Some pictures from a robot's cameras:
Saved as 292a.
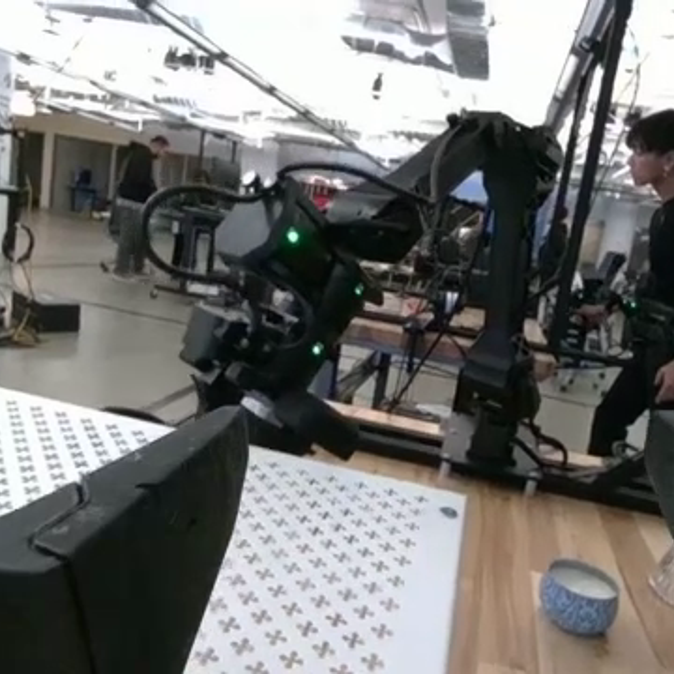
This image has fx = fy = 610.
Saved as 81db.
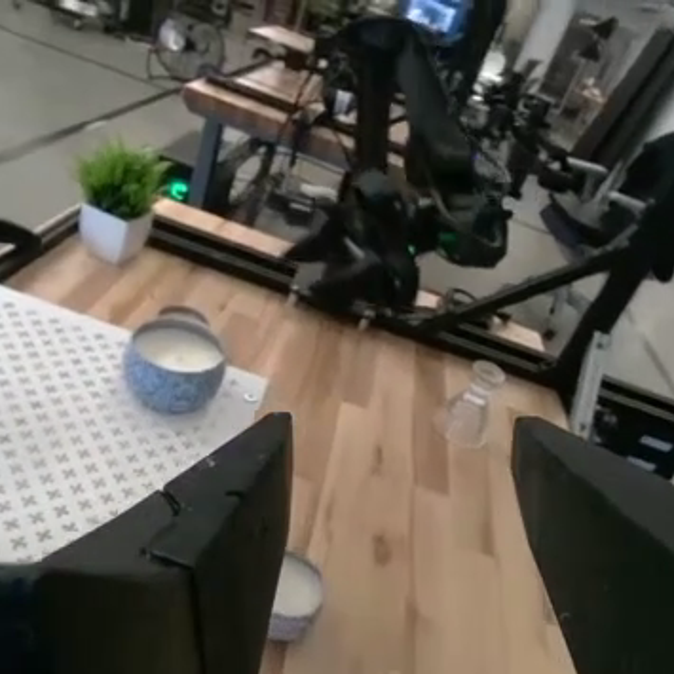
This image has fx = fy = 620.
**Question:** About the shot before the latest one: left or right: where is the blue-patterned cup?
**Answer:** right

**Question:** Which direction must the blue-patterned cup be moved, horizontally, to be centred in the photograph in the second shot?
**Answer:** right

